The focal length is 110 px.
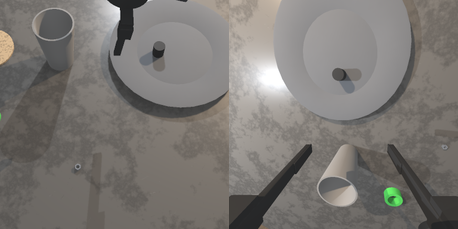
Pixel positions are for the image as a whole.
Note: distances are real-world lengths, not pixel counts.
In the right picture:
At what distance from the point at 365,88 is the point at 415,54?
0.365 feet

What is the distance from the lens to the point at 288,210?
0.434m

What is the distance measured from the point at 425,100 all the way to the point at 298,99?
0.913 feet

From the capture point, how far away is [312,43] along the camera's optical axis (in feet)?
0.738

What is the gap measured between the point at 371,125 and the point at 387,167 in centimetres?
13.0

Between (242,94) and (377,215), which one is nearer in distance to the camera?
(242,94)

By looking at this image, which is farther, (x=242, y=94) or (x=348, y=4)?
(x=242, y=94)

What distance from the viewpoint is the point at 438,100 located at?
0.203 m

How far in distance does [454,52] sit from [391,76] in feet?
0.377

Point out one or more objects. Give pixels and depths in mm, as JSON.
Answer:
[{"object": "plate", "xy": [345, 45], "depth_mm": 212}, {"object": "cap", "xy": [339, 74], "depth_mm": 207}, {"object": "cup", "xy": [339, 186], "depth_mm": 232}, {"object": "nut", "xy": [444, 147], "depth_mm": 226}]

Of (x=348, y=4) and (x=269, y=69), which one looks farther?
(x=269, y=69)

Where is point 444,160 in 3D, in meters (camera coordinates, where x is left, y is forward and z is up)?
(-0.246, 0.238, -0.112)

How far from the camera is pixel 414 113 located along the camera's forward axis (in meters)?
0.222

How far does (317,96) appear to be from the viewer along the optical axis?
0.828 ft

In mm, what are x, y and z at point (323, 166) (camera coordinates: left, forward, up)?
(57, 328, -155)

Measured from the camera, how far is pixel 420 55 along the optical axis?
7.43 inches

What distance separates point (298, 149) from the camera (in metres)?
0.328

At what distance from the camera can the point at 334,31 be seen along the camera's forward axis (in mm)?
209
